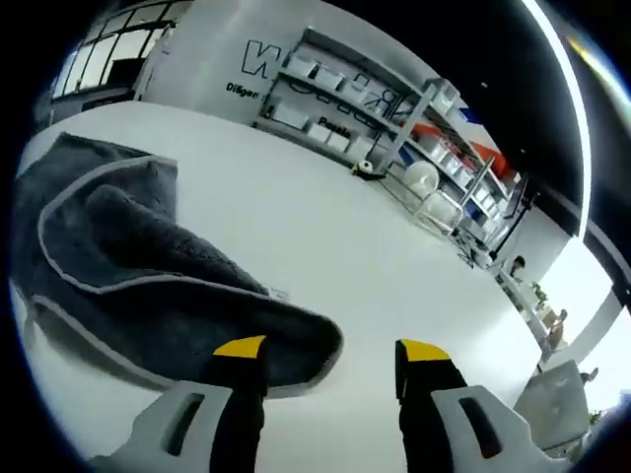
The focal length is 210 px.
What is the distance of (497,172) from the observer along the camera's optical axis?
120.64 inches

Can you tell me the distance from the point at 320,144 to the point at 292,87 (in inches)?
34.44

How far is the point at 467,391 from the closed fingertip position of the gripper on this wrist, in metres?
0.09

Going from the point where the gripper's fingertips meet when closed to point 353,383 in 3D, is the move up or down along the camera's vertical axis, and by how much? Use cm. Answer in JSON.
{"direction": "down", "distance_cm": 6.8}

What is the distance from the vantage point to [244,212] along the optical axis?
11.01 inches

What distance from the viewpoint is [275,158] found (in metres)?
0.57

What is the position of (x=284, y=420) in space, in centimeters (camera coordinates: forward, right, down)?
(10.6, -2.9, 12.2)

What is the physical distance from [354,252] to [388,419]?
256mm

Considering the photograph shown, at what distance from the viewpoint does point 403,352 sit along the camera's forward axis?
0.09 metres

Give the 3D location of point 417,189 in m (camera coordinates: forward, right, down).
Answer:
(0.812, 0.393, -0.240)

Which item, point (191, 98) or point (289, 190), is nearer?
point (289, 190)

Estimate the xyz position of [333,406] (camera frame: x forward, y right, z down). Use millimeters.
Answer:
(130, 6, 128)

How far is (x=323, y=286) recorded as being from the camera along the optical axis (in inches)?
9.57

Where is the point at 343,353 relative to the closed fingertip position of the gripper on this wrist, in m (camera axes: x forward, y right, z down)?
(0.052, 0.006, 0.047)

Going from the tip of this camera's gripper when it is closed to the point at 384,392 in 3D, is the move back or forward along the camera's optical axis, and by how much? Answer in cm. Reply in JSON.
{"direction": "forward", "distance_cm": 3.0}

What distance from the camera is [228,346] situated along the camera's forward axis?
0.280ft

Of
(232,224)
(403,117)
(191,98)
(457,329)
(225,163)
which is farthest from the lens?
(403,117)

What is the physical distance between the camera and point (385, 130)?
241.4cm

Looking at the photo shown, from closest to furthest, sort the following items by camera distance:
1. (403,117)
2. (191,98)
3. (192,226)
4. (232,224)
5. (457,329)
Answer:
(192,226) → (232,224) → (457,329) → (191,98) → (403,117)

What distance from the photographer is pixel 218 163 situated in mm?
367

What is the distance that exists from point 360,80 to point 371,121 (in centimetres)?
60.4

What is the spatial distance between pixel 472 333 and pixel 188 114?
1.19 m

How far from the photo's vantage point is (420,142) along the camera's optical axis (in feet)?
7.84

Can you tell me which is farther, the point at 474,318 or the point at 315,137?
the point at 315,137

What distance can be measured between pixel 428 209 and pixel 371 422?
30.87 inches

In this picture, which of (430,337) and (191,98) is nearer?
(430,337)

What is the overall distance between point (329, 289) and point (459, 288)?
44.7 centimetres
